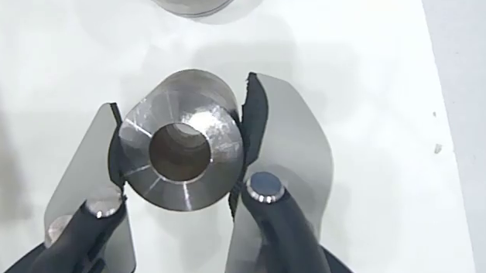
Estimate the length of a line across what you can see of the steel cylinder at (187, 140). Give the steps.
Actual span ≈ 3.3 cm
Edges: (122, 152), (240, 131)
Apparent span = √((240 − 122)² + (152 − 131)²) = 120 px
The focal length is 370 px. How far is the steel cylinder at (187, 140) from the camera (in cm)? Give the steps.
Distance = focal length × actual span / apparent span = 370 × 3.3 / 120 = 10.2 cm
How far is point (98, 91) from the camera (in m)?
0.177
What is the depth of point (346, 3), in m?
0.153
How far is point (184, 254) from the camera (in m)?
0.179
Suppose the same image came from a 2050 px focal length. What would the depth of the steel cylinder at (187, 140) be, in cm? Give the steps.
Distance = focal length × actual span / apparent span = 2050 × 3.3 / 120 = 56.4 cm
